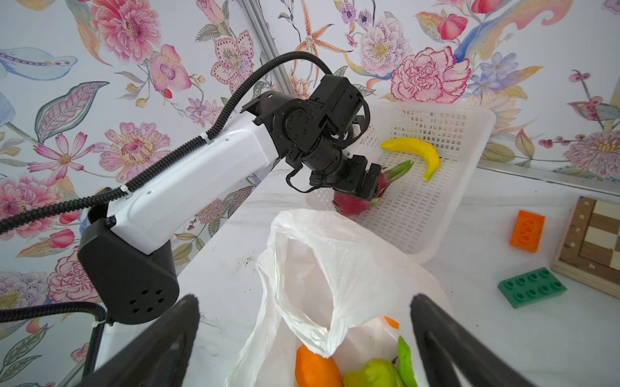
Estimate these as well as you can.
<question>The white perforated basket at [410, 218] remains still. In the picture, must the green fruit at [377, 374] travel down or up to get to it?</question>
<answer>up</answer>
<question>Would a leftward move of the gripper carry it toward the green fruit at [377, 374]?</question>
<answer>no</answer>
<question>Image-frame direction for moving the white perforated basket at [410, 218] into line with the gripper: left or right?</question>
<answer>left</answer>
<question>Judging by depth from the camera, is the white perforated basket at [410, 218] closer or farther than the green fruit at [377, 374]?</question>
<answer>farther</answer>
